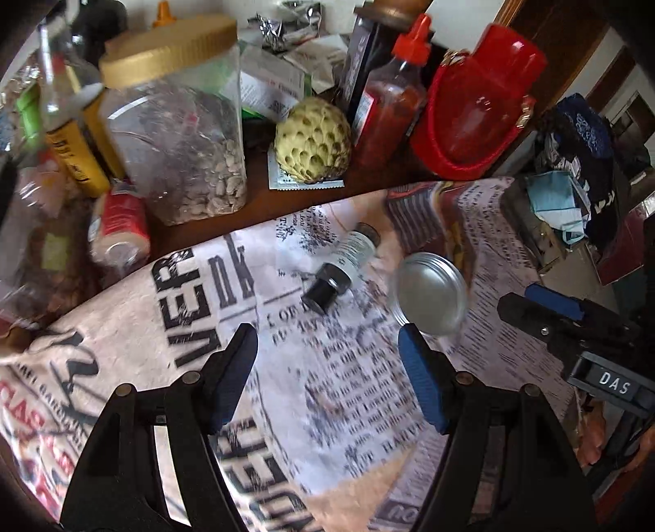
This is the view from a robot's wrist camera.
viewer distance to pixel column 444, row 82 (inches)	7
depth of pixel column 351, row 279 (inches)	7
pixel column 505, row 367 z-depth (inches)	8
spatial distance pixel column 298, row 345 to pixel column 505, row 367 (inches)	8
